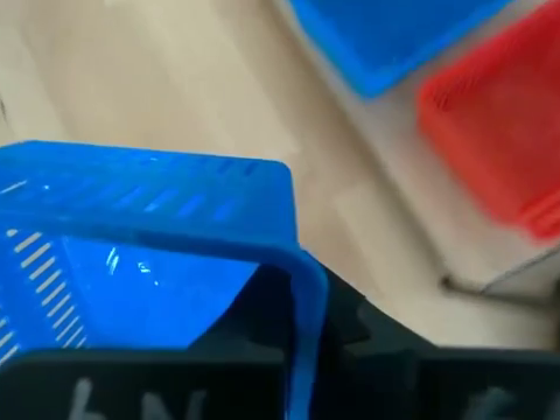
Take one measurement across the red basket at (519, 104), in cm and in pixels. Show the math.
Physical size ≈ 13.6 cm
Edge pixels: (517, 23), (517, 223)
Size in pixels = 223 − 23 = 200 px
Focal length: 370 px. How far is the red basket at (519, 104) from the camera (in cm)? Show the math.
Depth = focal length × physical size / size in pixels = 370 × 13.6 / 200 = 25.2 cm
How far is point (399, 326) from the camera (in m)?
0.063
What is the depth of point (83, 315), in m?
0.174
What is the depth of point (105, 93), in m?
0.357
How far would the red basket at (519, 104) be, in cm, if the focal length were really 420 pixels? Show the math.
Depth = focal length × physical size / size in pixels = 420 × 13.6 / 200 = 28.6 cm
